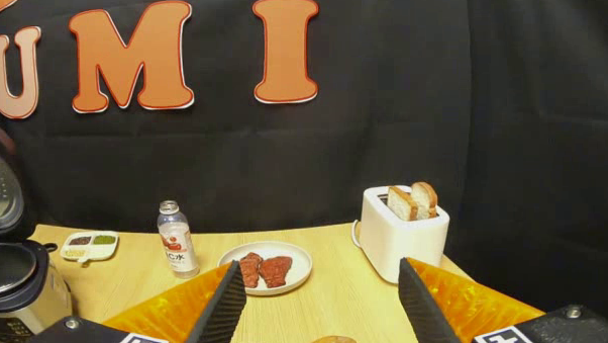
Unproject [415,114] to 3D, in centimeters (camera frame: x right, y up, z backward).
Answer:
(31.4, 17.3, -85.4)

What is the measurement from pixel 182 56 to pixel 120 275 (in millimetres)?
620

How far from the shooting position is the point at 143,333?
8.6 cm

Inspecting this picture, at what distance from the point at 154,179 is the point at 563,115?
3.489ft

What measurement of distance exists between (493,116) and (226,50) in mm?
749

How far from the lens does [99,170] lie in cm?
78.8

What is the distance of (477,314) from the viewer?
9.3 cm

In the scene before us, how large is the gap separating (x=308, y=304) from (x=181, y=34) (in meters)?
0.739

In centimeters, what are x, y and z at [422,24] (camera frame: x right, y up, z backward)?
(33.3, 45.2, -76.6)

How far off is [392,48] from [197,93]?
531 mm

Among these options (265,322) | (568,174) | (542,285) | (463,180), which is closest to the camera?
(265,322)

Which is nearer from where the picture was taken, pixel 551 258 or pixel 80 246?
pixel 551 258

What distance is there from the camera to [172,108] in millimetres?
759

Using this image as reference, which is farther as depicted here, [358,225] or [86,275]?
[358,225]

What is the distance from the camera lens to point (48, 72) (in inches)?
26.05

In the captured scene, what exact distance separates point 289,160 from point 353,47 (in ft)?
1.239

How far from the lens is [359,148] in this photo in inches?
34.10

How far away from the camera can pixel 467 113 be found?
0.877 metres

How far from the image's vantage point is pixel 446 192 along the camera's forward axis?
961 mm

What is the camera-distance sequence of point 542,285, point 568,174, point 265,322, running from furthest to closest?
point 542,285, point 568,174, point 265,322

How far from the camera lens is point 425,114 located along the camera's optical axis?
0.859m

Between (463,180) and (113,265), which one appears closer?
(113,265)

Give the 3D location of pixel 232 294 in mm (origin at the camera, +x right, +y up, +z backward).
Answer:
(-32, -65, -135)
